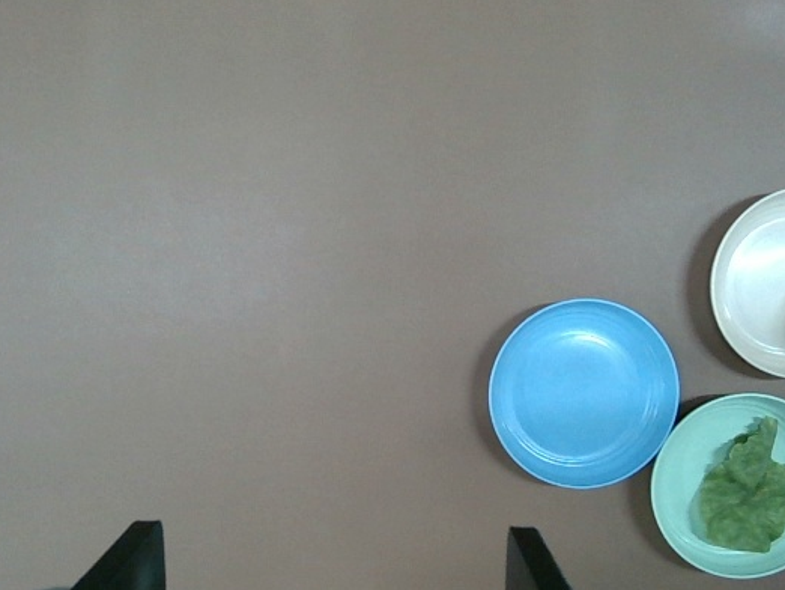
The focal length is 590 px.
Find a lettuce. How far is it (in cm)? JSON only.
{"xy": [748, 492], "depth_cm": 61.9}
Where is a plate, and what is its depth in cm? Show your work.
Position in the image: (584, 381)
Endpoints: (560, 485), (606, 301)
Size in pixels = sqrt((606 - 560)^2 + (485 - 301)^2) = 190 px
True size: about 19.8 cm
Depth = focal length * true size / size in pixels = 590 * 19.8 / 190 = 61.5 cm
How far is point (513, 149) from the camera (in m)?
0.612
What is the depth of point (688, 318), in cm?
62.0
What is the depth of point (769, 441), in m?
0.614
